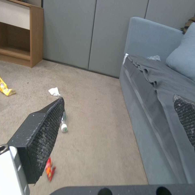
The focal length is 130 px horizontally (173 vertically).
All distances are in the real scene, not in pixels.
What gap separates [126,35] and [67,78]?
670mm

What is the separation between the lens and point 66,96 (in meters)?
0.943

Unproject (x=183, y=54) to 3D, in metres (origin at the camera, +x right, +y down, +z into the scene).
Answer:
(0.686, -0.257, 0.991)

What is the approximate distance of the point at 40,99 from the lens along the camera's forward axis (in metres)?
0.820

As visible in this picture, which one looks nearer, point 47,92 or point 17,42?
point 47,92

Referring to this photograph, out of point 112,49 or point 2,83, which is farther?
point 112,49

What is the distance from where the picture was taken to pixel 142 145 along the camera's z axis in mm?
651

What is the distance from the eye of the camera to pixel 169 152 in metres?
0.425

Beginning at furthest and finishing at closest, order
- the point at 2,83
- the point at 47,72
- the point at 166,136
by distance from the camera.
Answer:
1. the point at 47,72
2. the point at 2,83
3. the point at 166,136

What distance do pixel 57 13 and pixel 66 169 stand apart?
1.134 metres

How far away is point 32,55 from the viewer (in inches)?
47.24

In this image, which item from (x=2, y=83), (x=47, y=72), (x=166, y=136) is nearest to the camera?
(x=166, y=136)

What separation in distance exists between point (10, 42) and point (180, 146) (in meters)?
1.590

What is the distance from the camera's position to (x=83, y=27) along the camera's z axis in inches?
51.46

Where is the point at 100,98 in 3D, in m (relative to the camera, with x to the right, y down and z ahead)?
(0.026, 0.008, 1.027)

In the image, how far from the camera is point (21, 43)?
1373 millimetres

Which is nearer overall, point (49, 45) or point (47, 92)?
point (47, 92)

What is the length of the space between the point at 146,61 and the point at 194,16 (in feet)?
2.573

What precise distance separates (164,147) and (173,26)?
1236mm

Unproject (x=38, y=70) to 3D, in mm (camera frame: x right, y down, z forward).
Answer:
(-512, -177, 1189)

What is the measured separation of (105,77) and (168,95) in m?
0.917

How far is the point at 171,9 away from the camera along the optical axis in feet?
4.170

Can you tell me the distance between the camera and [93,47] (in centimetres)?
136.9
